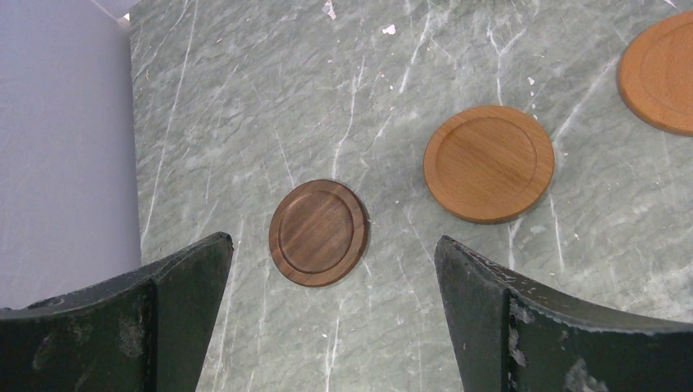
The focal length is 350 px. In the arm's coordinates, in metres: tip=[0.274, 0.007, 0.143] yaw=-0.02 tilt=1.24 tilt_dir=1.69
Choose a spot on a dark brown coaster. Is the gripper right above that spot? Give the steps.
Dark brown coaster: pixel (319, 233)
Where the gripper would land: (402, 273)
Offset right in the image ≈ -0.067 m
Offset up in the image ≈ 0.035 m
Image right, in the arm's axes = (cos(yaw), sin(yaw)) = (cos(-0.02), sin(-0.02)) = (1.000, -0.020)
Image up, in the arm's axes = (-sin(yaw), cos(yaw)) = (0.020, 1.000)
Move = offset right * image right + offset up * image up = -0.067 * (1.000, -0.020) + 0.035 * (0.020, 1.000) = (-0.066, 0.036) m
Target = tip + move = (0.274, 0.007) + (-0.066, 0.036) = (0.208, 0.043) m
Distance to move = sqrt((-0.066)^2 + 0.036^2) = 0.075 m
Lined up (within 0.02 m)? 0.075 >= 0.02, so no
